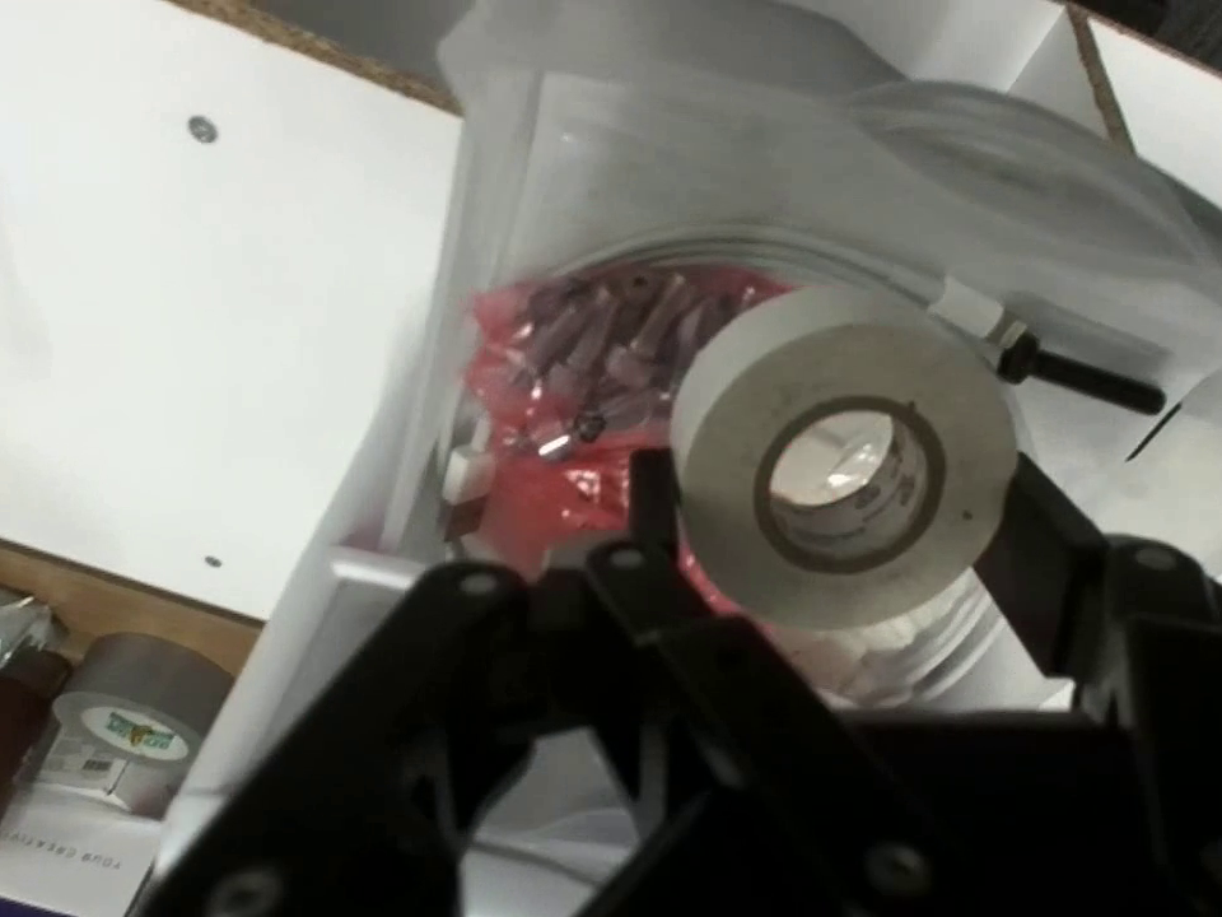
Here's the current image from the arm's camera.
| width of the whitish tape roll seen at (838, 352) in scene (cm) | 5.5 |
| the whitish tape roll seen at (838, 352) depth from viewpoint (cm) | 14.7 |
